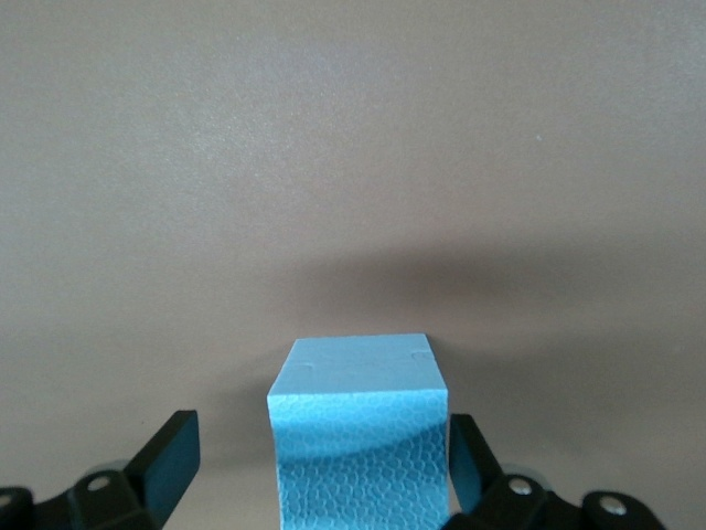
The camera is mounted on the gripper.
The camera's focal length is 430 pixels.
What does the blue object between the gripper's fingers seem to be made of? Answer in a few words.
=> Foam
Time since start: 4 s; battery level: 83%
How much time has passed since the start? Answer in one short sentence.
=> 4 seconds have passed since the start.
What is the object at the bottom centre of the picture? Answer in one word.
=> Block
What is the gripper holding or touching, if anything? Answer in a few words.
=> A blue block, at its right side
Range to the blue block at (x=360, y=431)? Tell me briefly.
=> Along the camera's viewing axis, the blue block at (x=360, y=431) is 13.3 centimetres out.
